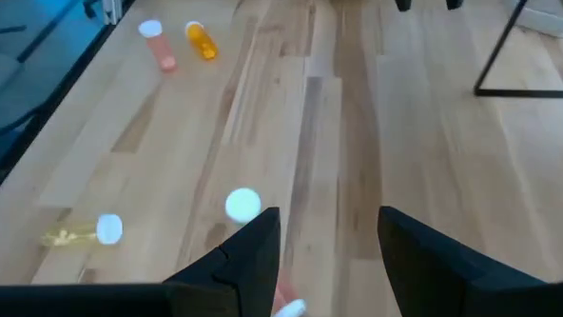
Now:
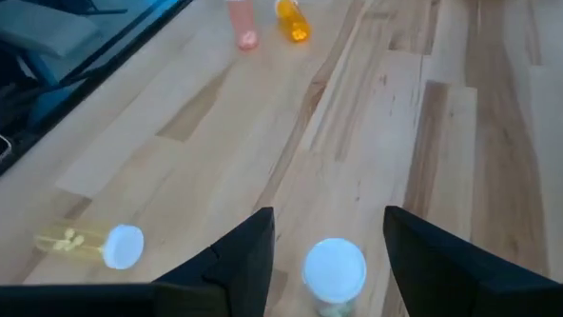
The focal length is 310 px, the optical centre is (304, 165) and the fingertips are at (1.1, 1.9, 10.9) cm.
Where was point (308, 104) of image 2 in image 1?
[224, 108]
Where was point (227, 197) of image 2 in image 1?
[175, 186]
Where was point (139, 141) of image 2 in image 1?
[97, 158]
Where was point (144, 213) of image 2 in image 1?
[117, 207]
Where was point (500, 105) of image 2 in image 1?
[358, 89]
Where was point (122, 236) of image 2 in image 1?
[106, 222]
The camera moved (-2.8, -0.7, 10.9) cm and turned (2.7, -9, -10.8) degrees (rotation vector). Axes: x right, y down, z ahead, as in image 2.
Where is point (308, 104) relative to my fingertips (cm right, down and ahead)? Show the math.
In image 1: (224, 108)
Lens distortion: small
With the camera's turn undone = (224, 108) rotated by (-2.7, 9, 10.8) degrees = (285, 115)
Parallax in x = 285 - 308 = -23 px
Pixels from centre = 285 - 304 = -19 px
Depth = (focal length × move right - pixels from centre × move ahead) / parallax = (310 × (-2.8) - (-19) × 10.9) / (-23) = (-868 - (-207.1)) / (-23) = -660.9 / (-23) = 28.7 cm
Right of the camera = (x - centre x) × depth / focal length = (308 - 304) × 28.7 / 310 = 0.4 cm
Down from the camera = (y - centre y) × depth / focal length = (104 - 165) × 28.7 / 310 = -5.6 cm
Offset = (right, down, depth) - fingertips = (0.4, -5.6, 28.7) - (1.1, 1.9, 10.9) = (-0.7, -7.5, 17.8) cm
Would the fingertips close on that exact spot? no
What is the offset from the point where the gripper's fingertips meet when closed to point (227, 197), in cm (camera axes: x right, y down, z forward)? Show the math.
In image 1: (175, 186)
Lens distortion: small
With the camera's turn undone = (175, 186) rotated by (-2.7, 9, 10.8) degrees = (226, 180)
Parallax in y = 180 - 197 = -17 px
Pixels from centre = 180 - 165 = 15 px
Depth = (focal length × move down - pixels from centre × move ahead) / parallax = (310 × (-0.7) - 15 × 10.9) / (-17) = (-217 - 163.5) / (-17) = -380.5 / (-17) = 22.4 cm
Right of the camera = (x - centre x) × depth / focal length = (227 - 304) × 22.4 / 310 = -5.6 cm
Down from the camera = (y - centre y) × depth / focal length = (197 - 165) × 22.4 / 310 = 2.3 cm
Offset = (right, down, depth) - fingertips = (-5.6, 2.3, 22.4) - (1.1, 1.9, 10.9) = (-6.7, 0.4, 11.5) cm
Would the fingertips close on that exact spot? no
